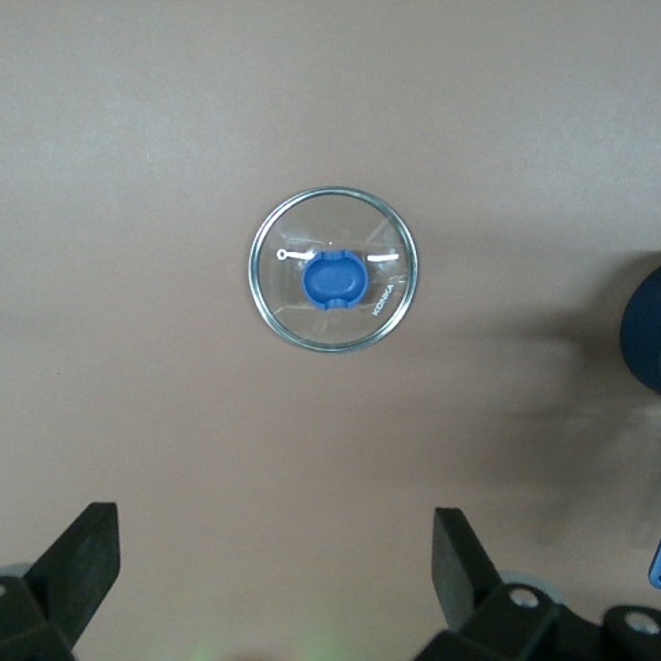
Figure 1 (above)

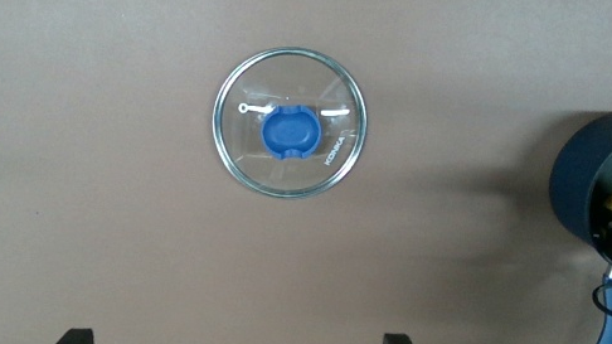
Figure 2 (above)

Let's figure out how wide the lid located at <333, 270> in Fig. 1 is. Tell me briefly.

Edge to edge, the lid located at <333, 270> in Fig. 1 spans 172 mm.

